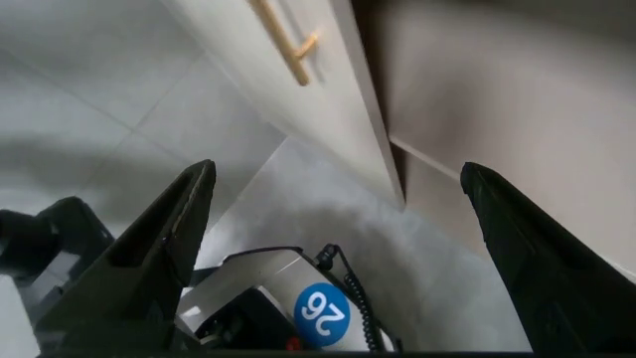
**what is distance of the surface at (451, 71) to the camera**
17.7 in

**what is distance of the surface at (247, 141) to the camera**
33.7 in

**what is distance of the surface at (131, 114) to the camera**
23.8 in

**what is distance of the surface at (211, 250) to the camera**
38.1 in

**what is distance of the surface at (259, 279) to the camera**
24.4 in

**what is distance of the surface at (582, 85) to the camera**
15.4 in

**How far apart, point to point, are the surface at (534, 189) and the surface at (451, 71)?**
7.6 in

